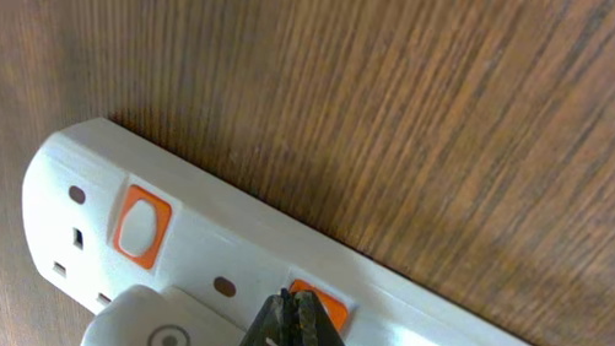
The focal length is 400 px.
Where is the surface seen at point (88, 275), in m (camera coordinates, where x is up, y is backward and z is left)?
(-0.034, -0.130, 0.073)

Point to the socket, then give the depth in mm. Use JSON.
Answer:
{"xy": [197, 227], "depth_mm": 107}

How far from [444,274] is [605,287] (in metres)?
0.034

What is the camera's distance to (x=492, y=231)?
95 millimetres

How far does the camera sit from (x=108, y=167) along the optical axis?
114mm

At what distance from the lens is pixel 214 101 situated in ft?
0.372

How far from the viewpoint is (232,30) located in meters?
0.102

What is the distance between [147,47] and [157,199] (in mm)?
45

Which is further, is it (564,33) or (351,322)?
(351,322)

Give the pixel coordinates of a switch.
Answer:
(329, 307)

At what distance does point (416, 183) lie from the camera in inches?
3.87

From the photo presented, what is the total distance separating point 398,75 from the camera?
9.0 cm

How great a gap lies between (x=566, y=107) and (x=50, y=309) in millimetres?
256

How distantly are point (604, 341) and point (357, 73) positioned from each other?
8.5cm

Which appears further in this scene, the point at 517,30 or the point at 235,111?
the point at 235,111

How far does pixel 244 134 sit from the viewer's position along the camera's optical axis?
114 millimetres

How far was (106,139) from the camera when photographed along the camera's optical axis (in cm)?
12.3

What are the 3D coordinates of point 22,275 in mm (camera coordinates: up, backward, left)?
(-58, -216, 161)
